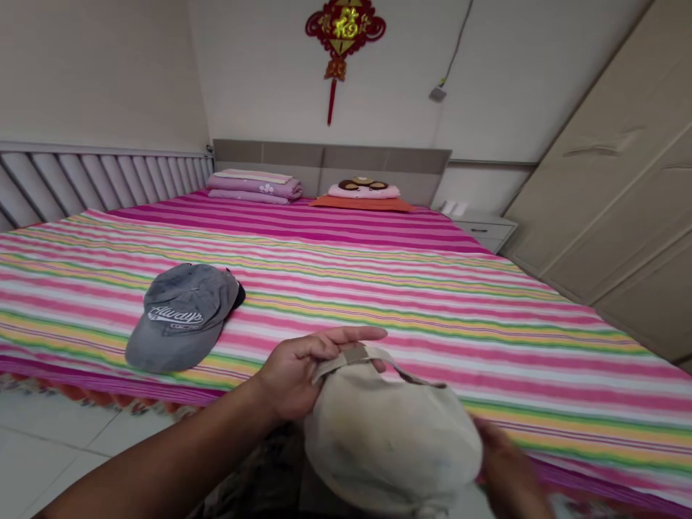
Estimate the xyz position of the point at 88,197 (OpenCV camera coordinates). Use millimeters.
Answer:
(-1345, -437, 953)

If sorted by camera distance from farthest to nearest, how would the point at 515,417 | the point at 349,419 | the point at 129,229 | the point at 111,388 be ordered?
1. the point at 129,229
2. the point at 111,388
3. the point at 515,417
4. the point at 349,419

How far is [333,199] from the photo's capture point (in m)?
1.669

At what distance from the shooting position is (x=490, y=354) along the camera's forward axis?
21.15 inches

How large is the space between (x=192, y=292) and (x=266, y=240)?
0.525 m

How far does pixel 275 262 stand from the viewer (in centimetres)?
74.4

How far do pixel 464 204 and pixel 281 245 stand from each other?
6.327ft

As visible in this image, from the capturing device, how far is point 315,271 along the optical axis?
733 millimetres

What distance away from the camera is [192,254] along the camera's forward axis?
2.395 feet

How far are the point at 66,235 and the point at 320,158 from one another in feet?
6.030

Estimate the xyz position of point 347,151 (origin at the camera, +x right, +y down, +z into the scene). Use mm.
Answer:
(-7, -1189, 1924)

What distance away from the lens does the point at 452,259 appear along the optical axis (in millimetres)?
993

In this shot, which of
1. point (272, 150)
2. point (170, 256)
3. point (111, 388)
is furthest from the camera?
point (272, 150)

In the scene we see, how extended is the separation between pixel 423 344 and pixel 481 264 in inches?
23.83

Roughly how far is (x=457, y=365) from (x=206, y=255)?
81.5 cm

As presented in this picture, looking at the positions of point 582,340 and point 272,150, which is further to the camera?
point 272,150

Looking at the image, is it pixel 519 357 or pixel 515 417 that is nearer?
pixel 515 417

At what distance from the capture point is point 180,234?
0.862m

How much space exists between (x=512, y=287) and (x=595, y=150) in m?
1.635

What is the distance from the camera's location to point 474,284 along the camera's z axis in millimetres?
798

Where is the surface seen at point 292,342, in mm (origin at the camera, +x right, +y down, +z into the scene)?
(-51, 102, 202)

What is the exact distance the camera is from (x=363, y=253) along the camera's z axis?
94.7cm

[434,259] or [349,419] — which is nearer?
[349,419]
